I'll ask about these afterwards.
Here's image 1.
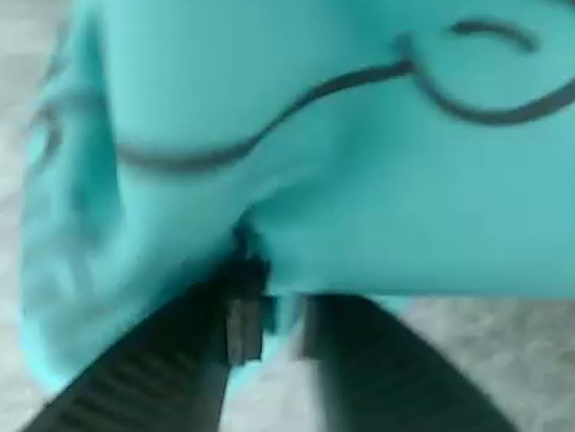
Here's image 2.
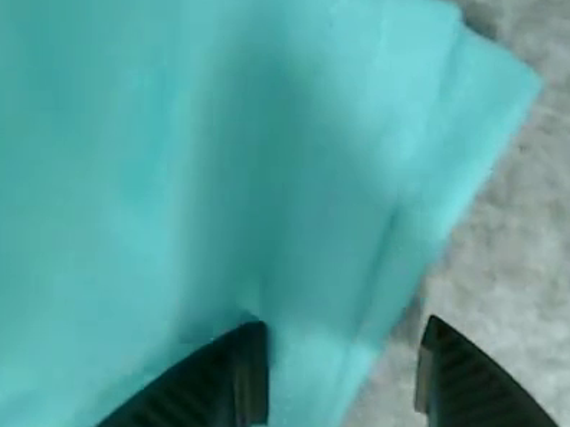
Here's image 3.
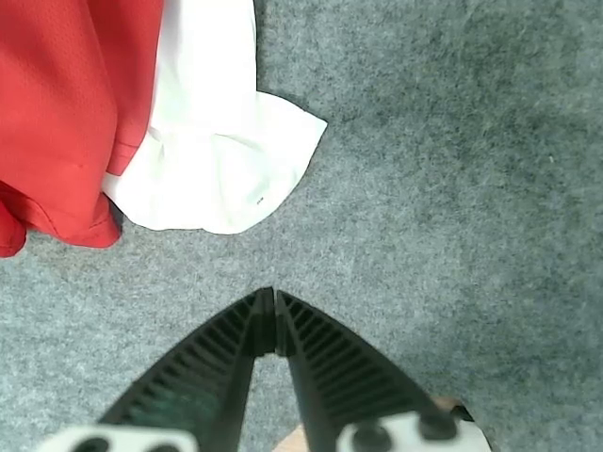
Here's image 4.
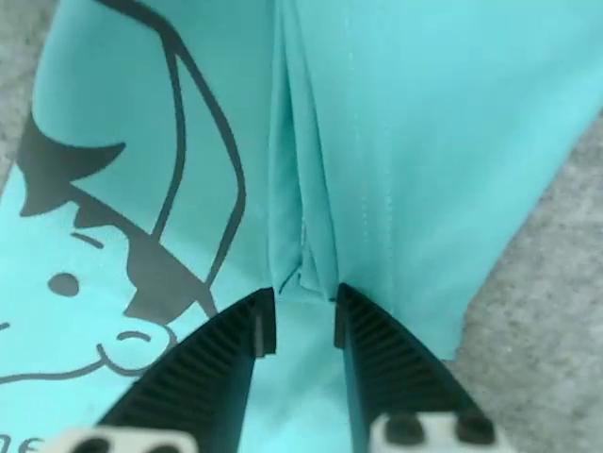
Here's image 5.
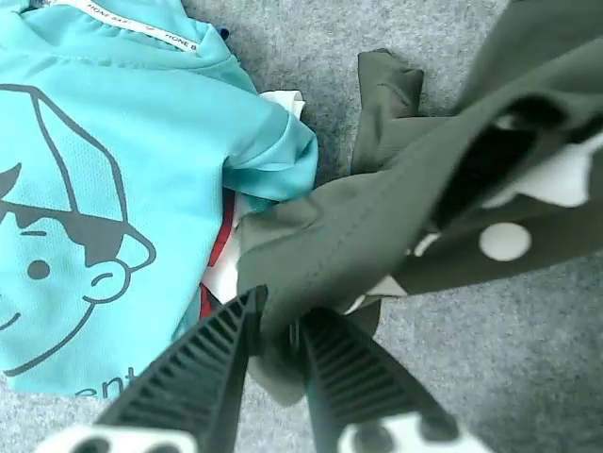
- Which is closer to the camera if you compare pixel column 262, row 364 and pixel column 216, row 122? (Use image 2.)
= pixel column 216, row 122
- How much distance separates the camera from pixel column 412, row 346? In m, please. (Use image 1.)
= 0.108
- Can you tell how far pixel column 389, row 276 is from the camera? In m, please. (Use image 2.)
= 0.110
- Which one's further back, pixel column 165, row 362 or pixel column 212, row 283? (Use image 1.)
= pixel column 212, row 283
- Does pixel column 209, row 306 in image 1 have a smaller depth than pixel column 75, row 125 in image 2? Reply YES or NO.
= NO
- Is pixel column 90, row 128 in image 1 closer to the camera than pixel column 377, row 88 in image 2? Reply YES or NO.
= NO
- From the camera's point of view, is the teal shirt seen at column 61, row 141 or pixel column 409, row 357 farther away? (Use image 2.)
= pixel column 409, row 357
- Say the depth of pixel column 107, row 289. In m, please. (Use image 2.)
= 0.108
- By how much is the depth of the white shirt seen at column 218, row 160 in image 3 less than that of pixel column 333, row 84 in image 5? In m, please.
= 0.070
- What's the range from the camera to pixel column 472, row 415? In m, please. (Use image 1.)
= 0.091
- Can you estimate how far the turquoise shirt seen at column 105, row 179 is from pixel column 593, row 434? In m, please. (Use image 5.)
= 0.276
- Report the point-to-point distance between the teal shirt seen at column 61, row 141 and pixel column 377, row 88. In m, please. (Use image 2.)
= 0.047
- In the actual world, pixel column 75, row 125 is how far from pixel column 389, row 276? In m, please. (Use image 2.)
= 0.055
